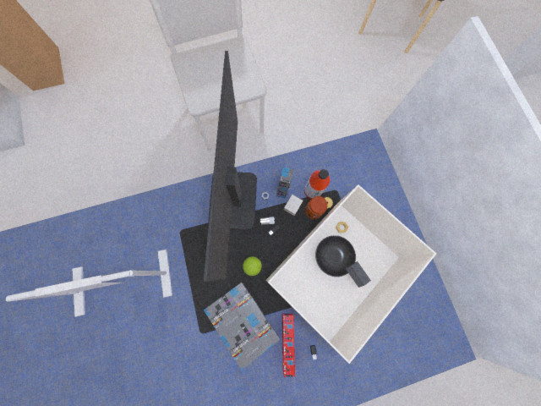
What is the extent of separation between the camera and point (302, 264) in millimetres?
1020

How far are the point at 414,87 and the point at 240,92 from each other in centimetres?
89.4

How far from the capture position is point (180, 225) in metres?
1.040

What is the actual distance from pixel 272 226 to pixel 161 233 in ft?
1.335

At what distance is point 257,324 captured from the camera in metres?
0.939

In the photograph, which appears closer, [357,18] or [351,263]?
[351,263]

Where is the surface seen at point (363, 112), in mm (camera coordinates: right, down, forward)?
(668, -656, 2046)

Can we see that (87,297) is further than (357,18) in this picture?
No

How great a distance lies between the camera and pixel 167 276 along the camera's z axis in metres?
0.985

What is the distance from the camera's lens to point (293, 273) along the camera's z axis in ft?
3.317

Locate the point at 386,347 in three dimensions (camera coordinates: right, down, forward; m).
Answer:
(0.397, 0.493, 0.969)

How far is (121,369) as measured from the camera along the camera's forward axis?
92.2 cm

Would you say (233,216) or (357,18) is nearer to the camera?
(233,216)

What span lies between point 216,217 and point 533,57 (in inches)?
97.87

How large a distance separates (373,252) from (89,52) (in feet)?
7.780

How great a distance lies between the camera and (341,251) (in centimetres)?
103.2

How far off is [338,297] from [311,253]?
0.177m

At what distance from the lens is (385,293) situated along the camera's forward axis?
2.949ft

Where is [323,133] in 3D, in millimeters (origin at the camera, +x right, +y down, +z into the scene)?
(371, -490, 1994)

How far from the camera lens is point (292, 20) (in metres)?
2.214

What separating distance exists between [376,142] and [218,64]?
0.972m
